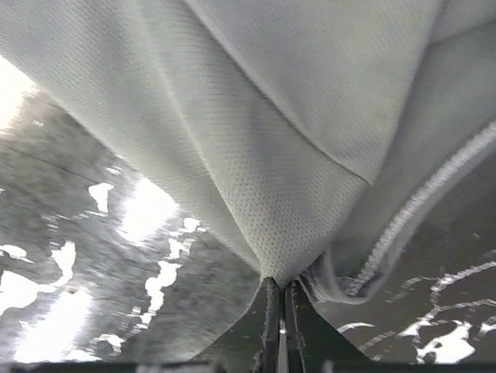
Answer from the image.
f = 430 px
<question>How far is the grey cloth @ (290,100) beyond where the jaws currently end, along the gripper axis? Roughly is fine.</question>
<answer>4 centimetres</answer>
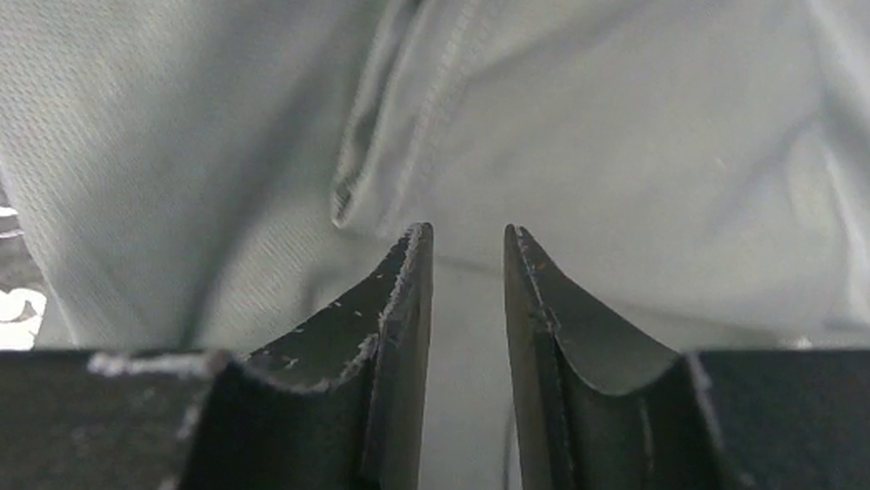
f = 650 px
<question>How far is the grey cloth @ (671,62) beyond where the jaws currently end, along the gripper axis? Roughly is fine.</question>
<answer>6 centimetres</answer>
